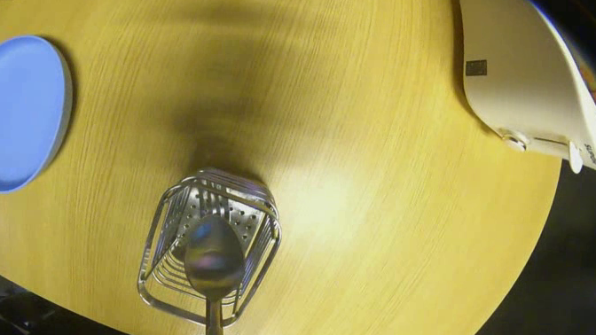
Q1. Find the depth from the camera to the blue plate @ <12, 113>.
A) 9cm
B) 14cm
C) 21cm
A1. C

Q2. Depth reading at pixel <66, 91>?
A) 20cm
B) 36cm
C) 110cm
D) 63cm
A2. A

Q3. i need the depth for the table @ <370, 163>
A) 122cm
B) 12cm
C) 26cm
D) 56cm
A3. C

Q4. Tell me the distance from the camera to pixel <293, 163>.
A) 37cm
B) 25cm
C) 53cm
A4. B

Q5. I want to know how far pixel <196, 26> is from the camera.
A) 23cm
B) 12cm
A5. A

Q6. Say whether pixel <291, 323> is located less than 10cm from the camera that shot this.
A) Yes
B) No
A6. B

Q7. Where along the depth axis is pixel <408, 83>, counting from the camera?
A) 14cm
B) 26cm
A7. B

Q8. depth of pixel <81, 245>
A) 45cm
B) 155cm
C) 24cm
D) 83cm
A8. C

